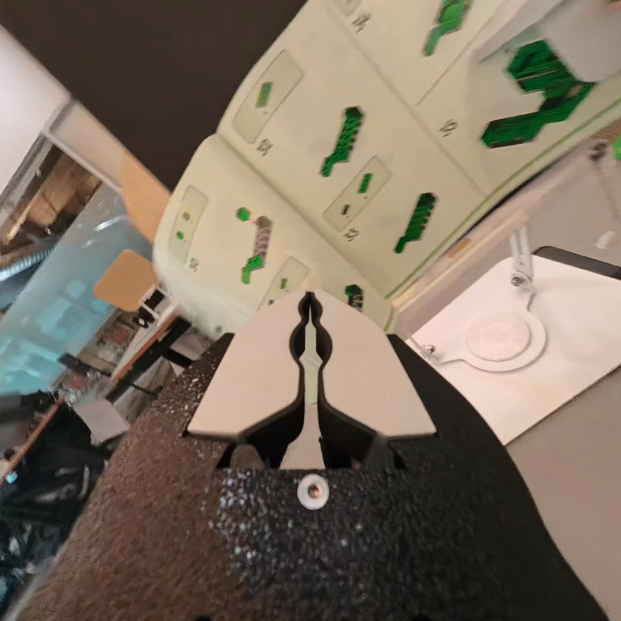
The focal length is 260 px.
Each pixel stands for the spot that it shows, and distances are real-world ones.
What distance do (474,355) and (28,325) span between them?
5.196m

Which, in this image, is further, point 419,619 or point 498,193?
point 498,193

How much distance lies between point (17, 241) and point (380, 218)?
15.427 ft

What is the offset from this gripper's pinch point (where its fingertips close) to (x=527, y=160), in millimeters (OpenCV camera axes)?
(145, -91, 30)

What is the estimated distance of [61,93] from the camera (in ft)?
8.109

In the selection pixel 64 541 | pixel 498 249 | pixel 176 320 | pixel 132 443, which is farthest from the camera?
pixel 64 541

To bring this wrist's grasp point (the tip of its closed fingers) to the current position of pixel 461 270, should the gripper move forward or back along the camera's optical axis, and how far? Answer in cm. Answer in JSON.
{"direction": "forward", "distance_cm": 4.7}

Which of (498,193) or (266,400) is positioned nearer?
(266,400)

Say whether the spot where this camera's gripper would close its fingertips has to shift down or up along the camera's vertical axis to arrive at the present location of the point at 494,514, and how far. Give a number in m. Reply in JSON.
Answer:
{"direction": "down", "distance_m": 0.048}

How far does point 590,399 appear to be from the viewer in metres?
0.225

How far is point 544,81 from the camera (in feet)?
0.495

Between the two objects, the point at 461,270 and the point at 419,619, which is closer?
the point at 419,619

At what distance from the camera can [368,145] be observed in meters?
0.177

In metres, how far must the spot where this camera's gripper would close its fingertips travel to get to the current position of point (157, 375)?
4.387

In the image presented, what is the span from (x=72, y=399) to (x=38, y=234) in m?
2.709

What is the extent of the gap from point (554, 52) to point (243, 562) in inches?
9.87

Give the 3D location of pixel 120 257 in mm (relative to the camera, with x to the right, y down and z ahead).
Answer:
(-1022, -286, 1398)

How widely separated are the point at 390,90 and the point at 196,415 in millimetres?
212

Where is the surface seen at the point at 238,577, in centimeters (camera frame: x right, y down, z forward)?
(-1.1, 4.1, 4.0)

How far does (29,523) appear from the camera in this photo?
2.540 metres

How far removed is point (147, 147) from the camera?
0.178 meters

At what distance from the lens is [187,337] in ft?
7.818

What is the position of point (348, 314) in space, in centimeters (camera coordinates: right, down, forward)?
(1.6, 0.2, 10.7)

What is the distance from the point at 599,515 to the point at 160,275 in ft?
1.231

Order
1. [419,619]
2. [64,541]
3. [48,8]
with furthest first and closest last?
[64,541]
[48,8]
[419,619]

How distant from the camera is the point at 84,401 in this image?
4363 mm

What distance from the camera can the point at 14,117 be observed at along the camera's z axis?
8.163 ft
